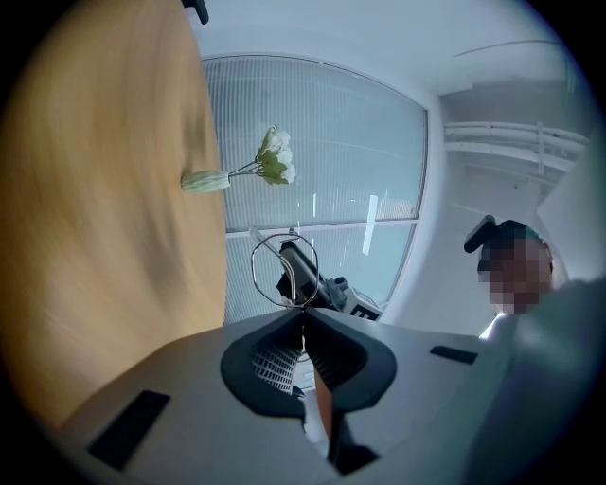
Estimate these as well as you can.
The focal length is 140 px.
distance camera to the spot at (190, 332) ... 0.249 meters
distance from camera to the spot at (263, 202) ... 0.799 meters
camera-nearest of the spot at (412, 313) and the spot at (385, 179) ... The spot at (385, 179)
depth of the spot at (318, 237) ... 0.970 meters
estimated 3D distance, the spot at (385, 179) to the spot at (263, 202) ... 0.893 meters
